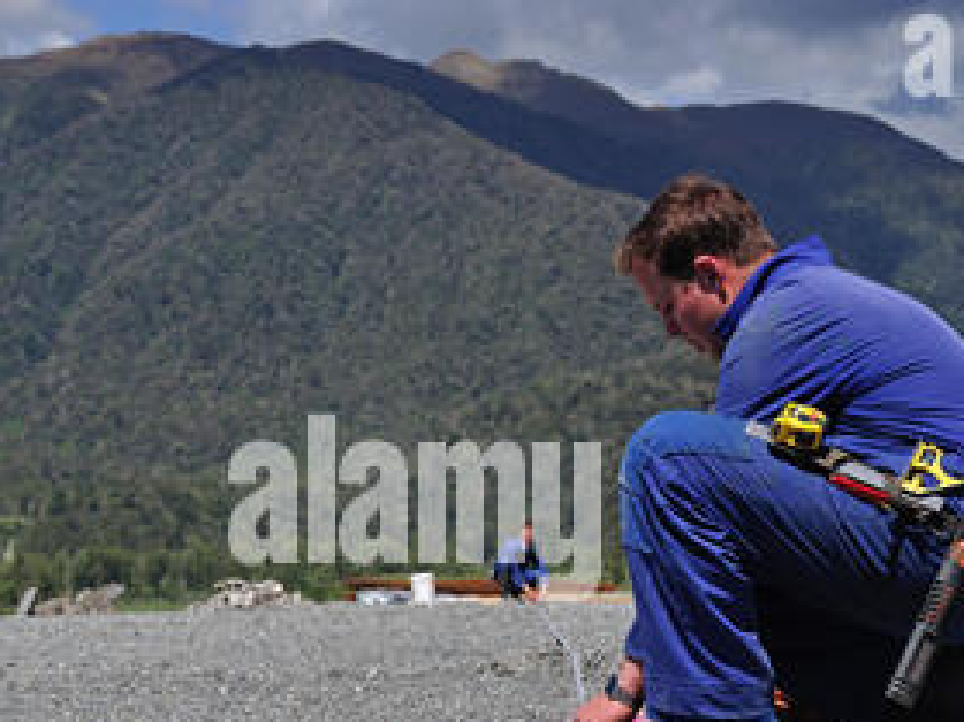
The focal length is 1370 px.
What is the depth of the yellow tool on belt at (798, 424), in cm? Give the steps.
Edge pixels: (769, 428), (826, 427)
Physical size ≈ 12.7 cm
Size in the image = √((826 - 769)² + (428 - 427)²) = 57 px
Depth = focal length · physical size / size in the image = 1370 · 12.7 / 57 = 305.2 cm
